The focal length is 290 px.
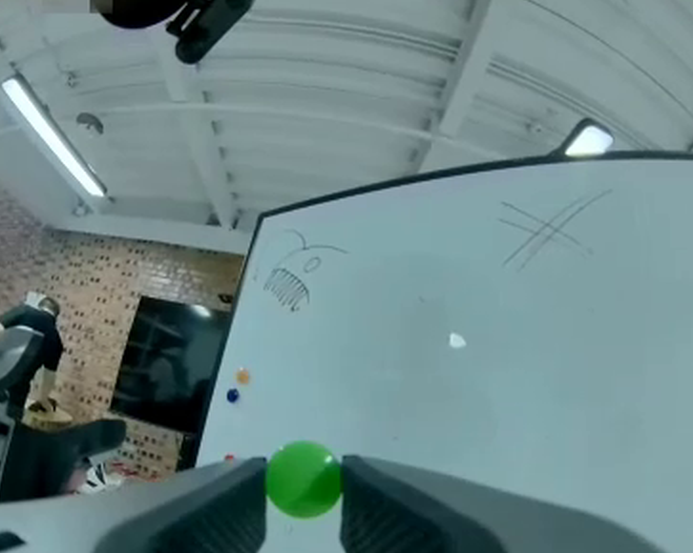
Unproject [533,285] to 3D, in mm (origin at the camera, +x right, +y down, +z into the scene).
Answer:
(264, 7, 380)

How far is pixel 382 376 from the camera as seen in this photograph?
15.97 inches

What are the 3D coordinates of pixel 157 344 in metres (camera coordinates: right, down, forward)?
(-1.015, 0.351, 1.327)

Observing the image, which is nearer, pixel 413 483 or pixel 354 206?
pixel 413 483

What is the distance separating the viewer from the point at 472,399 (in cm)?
34.4

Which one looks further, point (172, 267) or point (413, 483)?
point (172, 267)

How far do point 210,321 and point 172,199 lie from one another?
67.12 inches

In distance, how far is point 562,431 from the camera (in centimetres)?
28.2

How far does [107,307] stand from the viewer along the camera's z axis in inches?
79.29

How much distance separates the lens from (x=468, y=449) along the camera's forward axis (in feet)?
1.034

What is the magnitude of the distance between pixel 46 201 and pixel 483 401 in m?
3.791

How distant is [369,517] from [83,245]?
3.393m

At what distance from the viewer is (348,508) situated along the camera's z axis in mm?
88

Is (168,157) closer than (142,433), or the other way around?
(142,433)

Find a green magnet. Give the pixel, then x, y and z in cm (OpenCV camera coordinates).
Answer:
[306,479], at (-1.4, 7.6, 9.2)

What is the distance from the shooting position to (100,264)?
2.156m

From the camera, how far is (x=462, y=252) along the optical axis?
44.9 cm

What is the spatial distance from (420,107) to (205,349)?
1.770 metres
